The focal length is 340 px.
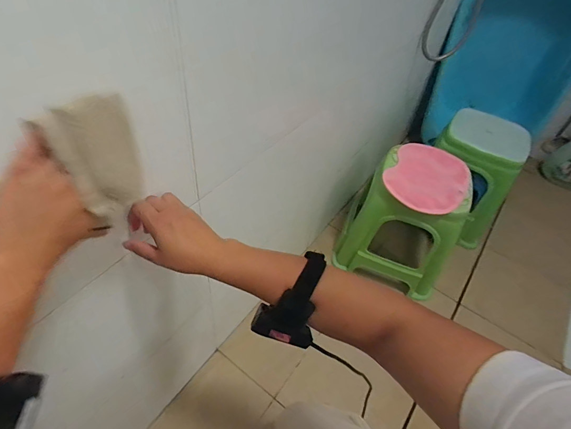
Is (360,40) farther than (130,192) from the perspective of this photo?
Yes

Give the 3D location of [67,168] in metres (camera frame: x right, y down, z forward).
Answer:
(-0.178, -0.037, 0.271)

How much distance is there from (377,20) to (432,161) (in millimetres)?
568

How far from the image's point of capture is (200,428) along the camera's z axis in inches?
31.77

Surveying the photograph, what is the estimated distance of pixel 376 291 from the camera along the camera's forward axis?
35.5cm

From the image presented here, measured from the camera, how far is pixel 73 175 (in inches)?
10.77

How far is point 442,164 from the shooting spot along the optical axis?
895mm

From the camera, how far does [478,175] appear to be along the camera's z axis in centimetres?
100.7

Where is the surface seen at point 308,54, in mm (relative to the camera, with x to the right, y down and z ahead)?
(91, -644, 1392)

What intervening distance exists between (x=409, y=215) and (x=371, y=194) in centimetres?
12.9

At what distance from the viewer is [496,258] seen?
112.5 cm

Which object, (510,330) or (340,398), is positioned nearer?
(340,398)

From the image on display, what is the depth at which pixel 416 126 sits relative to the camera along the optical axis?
1.38 meters

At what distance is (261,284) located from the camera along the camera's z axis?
37.0 cm

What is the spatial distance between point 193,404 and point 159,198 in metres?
0.64

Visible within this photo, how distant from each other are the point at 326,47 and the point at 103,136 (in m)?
1.24

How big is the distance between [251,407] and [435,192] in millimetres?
696

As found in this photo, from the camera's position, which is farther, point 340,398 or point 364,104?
point 364,104

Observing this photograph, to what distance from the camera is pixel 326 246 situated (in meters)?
1.13

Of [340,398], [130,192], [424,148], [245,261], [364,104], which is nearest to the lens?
[130,192]

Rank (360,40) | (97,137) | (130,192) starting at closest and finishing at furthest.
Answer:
(97,137) → (130,192) → (360,40)

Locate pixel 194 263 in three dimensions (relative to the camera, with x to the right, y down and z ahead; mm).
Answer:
(-101, 55, 376)

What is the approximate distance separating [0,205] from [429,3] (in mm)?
1109
